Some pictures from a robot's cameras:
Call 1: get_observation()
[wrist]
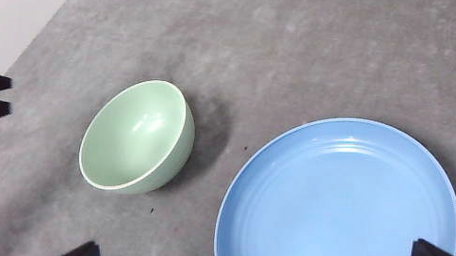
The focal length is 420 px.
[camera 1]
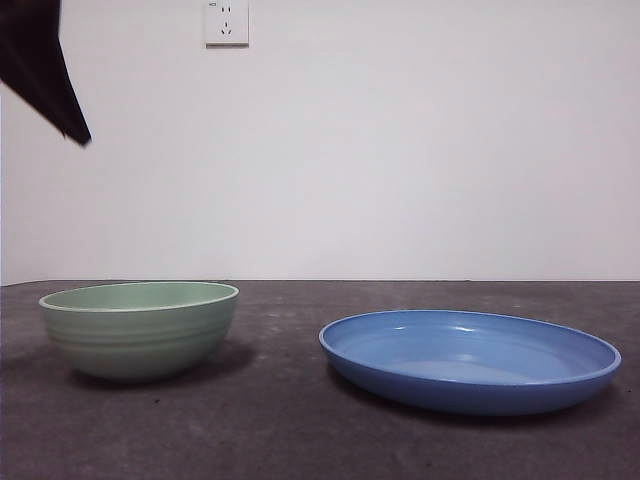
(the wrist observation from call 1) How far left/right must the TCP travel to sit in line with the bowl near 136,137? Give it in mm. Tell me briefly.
That's 142 mm left.
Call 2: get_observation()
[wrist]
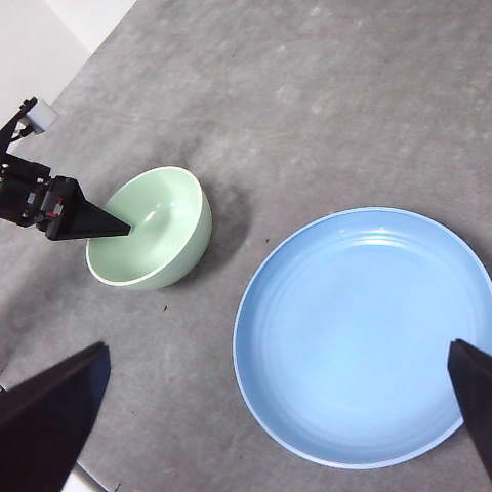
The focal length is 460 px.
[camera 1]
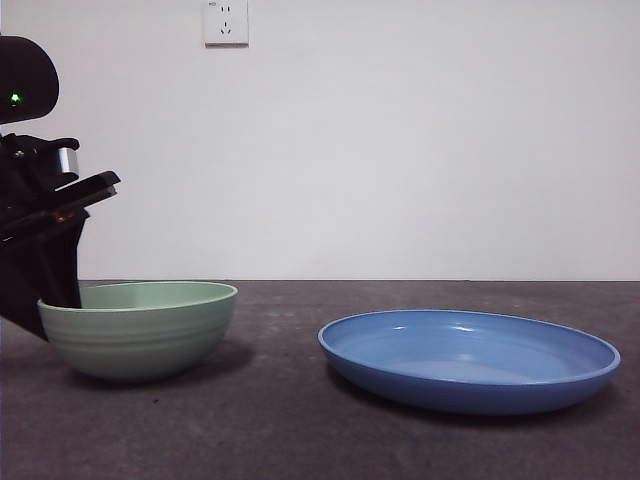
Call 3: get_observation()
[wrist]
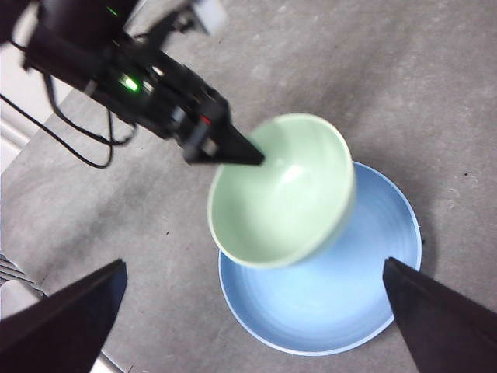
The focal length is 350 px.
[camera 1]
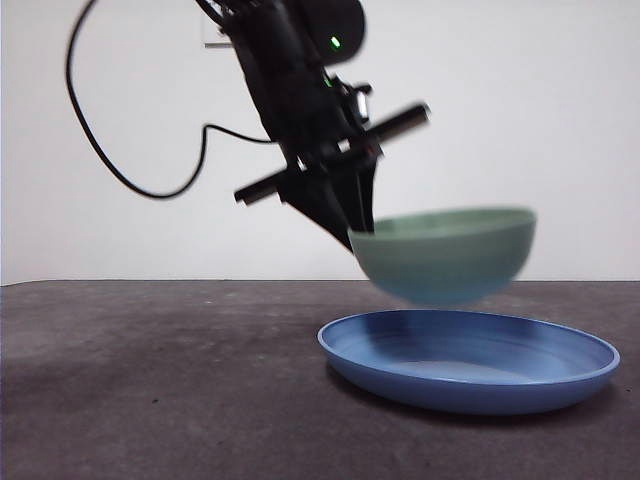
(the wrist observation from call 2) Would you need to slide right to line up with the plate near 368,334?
yes
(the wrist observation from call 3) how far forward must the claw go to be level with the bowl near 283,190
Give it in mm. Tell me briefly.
I'd say 217 mm.
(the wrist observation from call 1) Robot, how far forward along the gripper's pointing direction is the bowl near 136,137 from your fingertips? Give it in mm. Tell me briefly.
Around 373 mm to go.
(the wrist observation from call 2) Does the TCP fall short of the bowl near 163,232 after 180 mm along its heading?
yes
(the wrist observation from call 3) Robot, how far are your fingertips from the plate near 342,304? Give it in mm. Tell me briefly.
226 mm in a straight line.
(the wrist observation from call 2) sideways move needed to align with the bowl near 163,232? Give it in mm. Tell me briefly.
124 mm left, roughly.
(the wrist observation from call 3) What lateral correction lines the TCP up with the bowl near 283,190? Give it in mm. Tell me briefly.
28 mm right, roughly.
